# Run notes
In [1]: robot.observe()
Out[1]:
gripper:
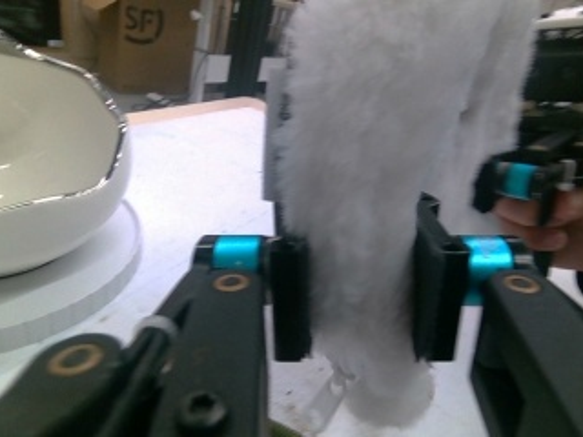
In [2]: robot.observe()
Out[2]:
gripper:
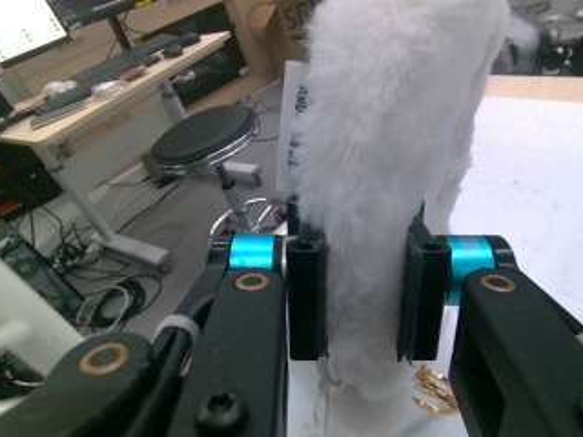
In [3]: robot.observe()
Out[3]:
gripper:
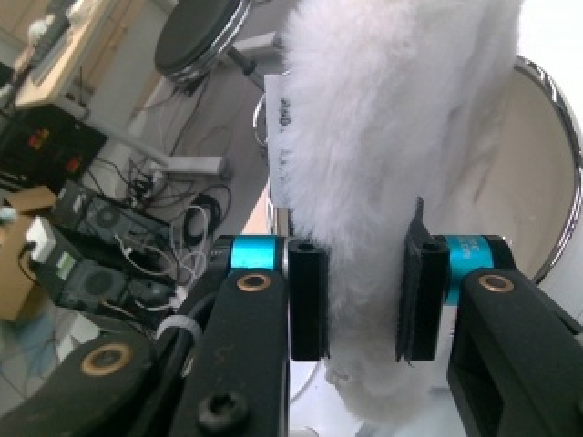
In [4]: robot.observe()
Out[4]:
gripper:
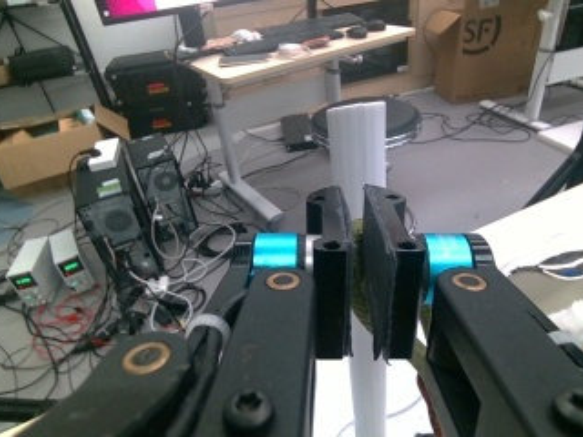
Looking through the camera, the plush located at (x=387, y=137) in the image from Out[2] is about 8.5 centimetres away.
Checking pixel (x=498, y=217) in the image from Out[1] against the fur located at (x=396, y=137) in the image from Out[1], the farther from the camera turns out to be pixel (x=498, y=217) in the image from Out[1].
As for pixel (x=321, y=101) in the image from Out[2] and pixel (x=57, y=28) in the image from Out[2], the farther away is pixel (x=57, y=28) in the image from Out[2].
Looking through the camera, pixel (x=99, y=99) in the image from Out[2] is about 125.2 centimetres away.
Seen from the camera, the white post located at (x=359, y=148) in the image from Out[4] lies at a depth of 13.7 centimetres.
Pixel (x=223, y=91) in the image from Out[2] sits 267.0 centimetres from the camera.
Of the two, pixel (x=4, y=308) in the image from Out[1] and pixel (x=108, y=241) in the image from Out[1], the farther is pixel (x=108, y=241) in the image from Out[1].
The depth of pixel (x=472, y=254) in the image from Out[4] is 8.3 centimetres.
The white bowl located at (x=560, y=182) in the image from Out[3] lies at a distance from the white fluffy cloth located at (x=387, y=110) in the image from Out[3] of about 10.1 centimetres.
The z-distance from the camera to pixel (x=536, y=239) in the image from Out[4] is 43.8 centimetres.
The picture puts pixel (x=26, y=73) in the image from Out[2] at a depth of 199.9 centimetres.
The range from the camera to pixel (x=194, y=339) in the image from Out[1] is 6.0 centimetres.
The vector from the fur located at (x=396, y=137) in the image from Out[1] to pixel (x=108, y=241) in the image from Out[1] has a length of 22.3 centimetres.
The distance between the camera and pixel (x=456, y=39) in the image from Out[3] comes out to 8.3 centimetres.
